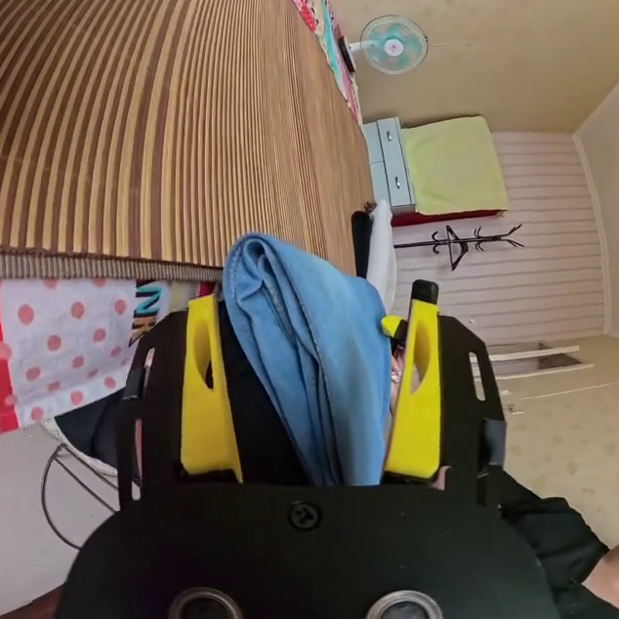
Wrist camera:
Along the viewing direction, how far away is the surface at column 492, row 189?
about 217 centimetres

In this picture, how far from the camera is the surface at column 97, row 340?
about 15 centimetres

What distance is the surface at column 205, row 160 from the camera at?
about 23 centimetres

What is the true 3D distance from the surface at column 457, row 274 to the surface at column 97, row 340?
about 313 centimetres

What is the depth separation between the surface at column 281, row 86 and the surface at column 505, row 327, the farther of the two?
about 213 centimetres

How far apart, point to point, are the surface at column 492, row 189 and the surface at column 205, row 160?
about 290 centimetres

